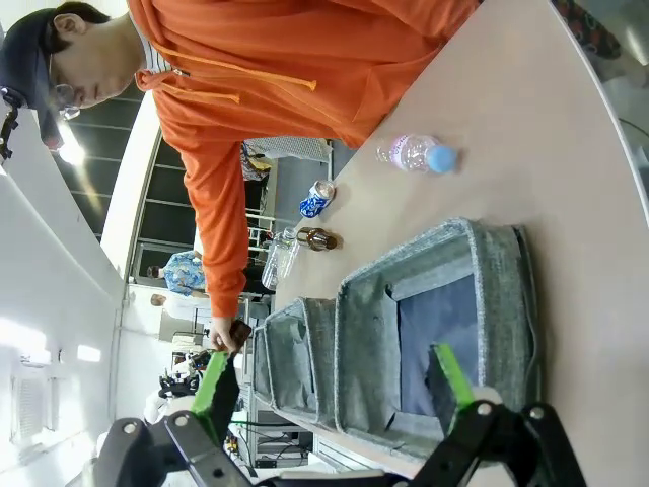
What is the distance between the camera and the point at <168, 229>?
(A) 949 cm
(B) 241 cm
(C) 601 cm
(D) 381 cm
(C)
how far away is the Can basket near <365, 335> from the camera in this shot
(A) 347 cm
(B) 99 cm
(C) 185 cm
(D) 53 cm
(D)
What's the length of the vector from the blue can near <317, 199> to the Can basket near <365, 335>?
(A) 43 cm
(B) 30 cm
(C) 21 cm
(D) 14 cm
(A)
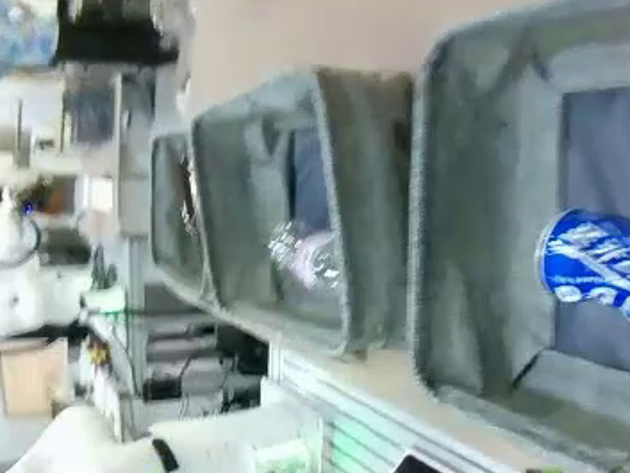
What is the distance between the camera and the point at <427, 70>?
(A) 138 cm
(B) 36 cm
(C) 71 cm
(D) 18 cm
(B)
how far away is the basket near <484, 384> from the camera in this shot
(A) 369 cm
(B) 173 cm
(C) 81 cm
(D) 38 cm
(D)
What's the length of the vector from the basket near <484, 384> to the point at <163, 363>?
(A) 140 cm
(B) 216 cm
(B)
